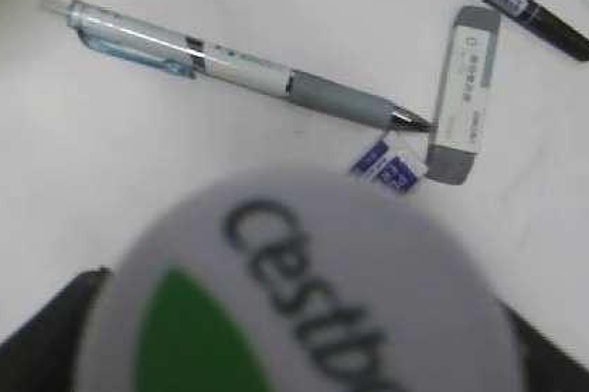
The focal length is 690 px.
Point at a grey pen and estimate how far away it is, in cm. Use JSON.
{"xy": [112, 34], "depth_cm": 25.2}
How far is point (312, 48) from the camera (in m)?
0.260
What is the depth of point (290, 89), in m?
0.251
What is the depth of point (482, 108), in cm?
25.2
